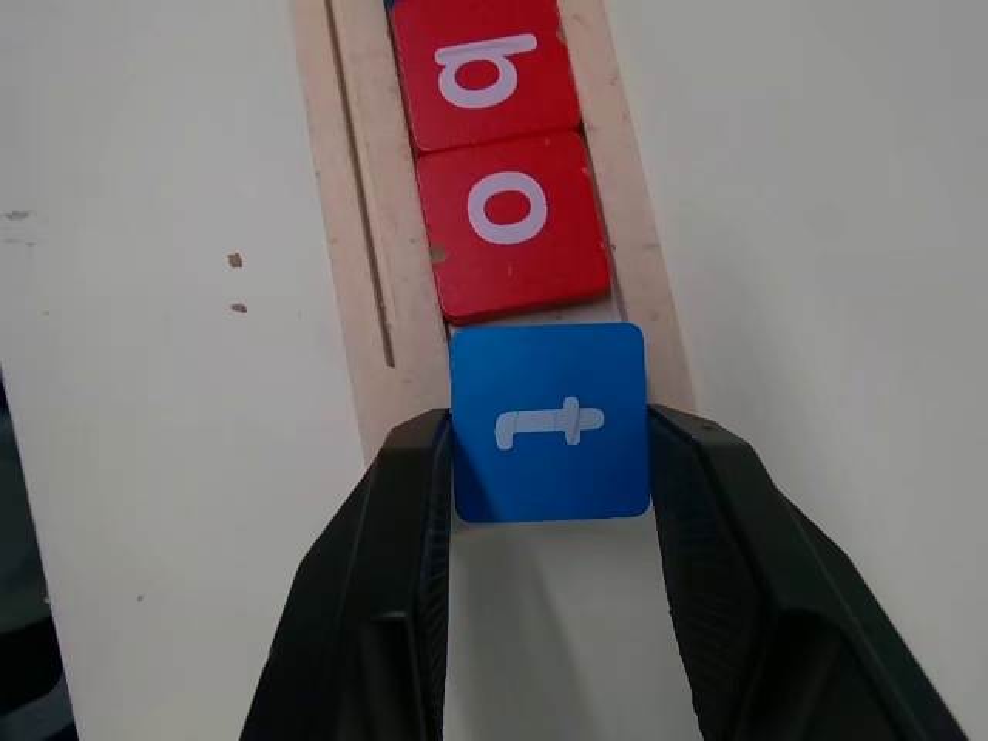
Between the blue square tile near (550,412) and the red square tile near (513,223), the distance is 0.04 m.
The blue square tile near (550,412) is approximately 0.03 m in width.
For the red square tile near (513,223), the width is 0.03 m.
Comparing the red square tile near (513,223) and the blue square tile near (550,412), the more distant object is the red square tile.
